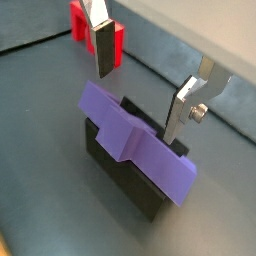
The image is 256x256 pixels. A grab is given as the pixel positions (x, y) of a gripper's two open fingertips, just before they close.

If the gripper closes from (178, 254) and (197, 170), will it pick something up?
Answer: No

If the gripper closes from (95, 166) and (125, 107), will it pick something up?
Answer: Yes

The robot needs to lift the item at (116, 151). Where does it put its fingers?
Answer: [[88, 169], [131, 106]]

